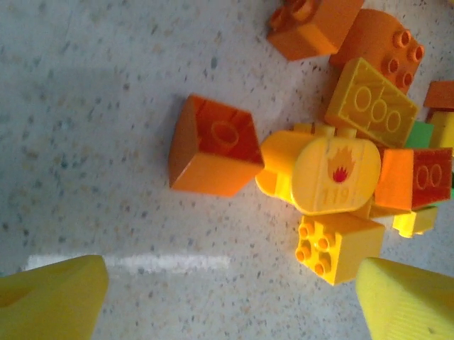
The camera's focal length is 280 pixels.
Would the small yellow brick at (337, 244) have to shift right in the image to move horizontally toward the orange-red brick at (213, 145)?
No.
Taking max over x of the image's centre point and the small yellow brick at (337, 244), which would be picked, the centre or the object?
The object.
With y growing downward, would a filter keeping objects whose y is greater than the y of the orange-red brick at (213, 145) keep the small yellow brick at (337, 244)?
Yes.
